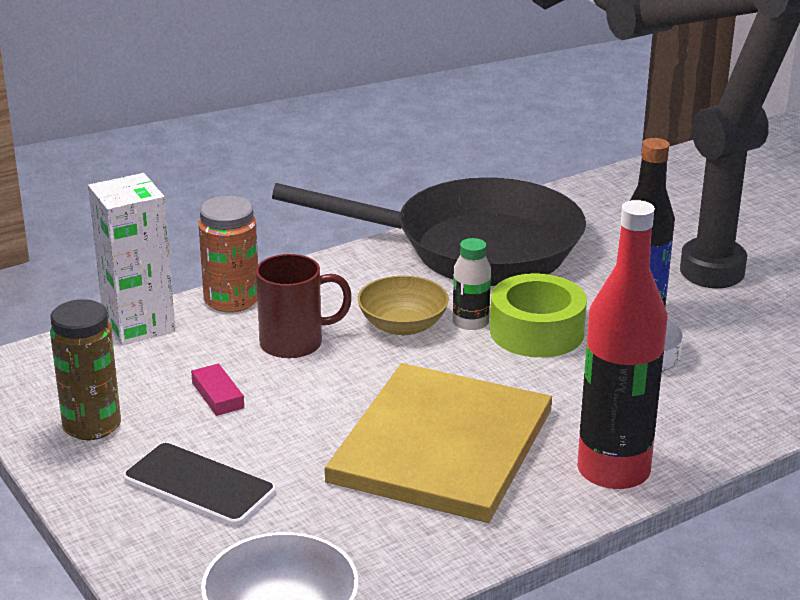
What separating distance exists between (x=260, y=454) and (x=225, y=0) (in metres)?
2.907

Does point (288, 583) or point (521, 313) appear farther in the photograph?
point (521, 313)

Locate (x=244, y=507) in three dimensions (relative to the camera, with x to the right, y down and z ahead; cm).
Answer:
(-15.4, 20.5, 151.1)

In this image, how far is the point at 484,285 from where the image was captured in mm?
1790

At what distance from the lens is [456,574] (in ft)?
4.719

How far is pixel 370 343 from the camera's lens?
1789mm

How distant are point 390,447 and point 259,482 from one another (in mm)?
140

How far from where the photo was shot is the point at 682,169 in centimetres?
219.7

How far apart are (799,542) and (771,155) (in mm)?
872

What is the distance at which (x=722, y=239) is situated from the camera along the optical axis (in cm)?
188.3

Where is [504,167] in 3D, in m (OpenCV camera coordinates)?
(0.283, -0.359, 4.139)

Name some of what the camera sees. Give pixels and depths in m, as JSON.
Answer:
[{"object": "bottle", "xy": [623, 362], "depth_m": 1.475}, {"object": "mug", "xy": [294, 305], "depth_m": 1.726}]

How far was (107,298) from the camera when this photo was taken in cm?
178.8

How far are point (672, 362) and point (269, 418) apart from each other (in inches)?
18.17

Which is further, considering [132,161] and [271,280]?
[132,161]

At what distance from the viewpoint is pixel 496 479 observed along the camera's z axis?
153.2 centimetres

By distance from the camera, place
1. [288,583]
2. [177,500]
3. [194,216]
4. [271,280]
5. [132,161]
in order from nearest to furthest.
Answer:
[288,583]
[177,500]
[271,280]
[194,216]
[132,161]

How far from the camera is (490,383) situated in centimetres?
168.1
